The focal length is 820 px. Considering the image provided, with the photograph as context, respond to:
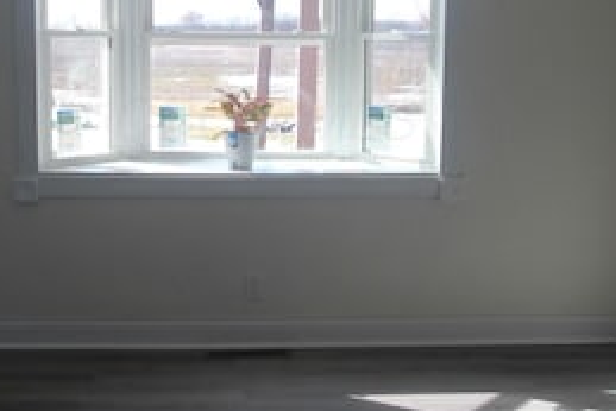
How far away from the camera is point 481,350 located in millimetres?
4013

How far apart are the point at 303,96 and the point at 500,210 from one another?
112cm

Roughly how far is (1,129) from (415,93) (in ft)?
6.47

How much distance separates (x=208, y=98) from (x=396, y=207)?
109 cm

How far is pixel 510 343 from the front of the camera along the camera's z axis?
4093mm

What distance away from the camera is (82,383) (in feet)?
11.6

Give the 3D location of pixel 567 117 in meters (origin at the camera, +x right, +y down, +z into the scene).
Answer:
(1.22, -0.43, 3.92)

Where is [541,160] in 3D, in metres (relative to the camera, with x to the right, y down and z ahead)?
(1.10, -0.23, 3.95)

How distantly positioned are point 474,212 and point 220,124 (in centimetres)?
134

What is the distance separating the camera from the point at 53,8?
3765mm

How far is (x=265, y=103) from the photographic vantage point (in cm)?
403

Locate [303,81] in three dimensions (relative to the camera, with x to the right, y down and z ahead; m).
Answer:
(-0.03, -0.64, 4.16)

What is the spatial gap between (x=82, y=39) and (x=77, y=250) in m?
1.02

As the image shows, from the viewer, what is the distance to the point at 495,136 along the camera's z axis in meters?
3.90

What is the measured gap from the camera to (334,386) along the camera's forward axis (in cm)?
359

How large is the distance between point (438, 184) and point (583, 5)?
1067 millimetres

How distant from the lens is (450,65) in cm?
379

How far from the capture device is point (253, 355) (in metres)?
3.87
